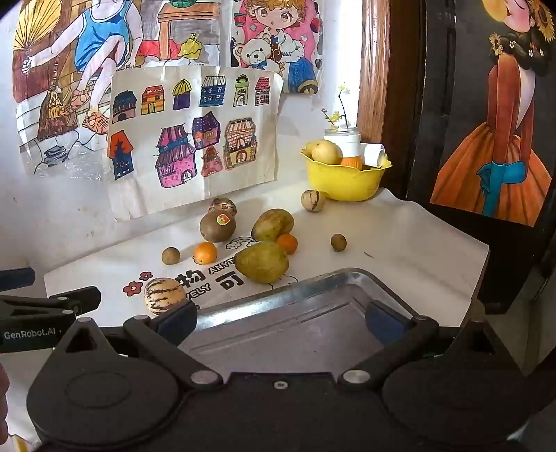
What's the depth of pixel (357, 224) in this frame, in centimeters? 50.3 cm
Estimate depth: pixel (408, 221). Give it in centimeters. 52.1 cm
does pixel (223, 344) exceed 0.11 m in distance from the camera yep
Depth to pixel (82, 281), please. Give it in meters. 0.323 m
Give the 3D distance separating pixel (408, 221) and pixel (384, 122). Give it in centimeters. 26.7 cm
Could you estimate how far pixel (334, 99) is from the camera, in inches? 23.6 in
